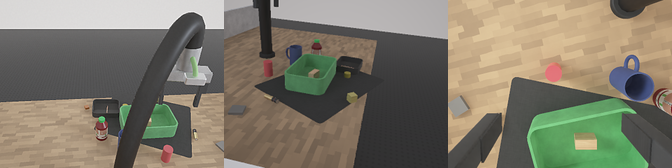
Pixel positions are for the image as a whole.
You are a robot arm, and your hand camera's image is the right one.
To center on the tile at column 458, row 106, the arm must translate left.
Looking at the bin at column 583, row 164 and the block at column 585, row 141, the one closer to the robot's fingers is the block.
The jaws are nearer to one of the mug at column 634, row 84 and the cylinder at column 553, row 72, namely the cylinder.
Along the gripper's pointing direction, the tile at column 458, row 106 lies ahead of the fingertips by 32.1 cm.
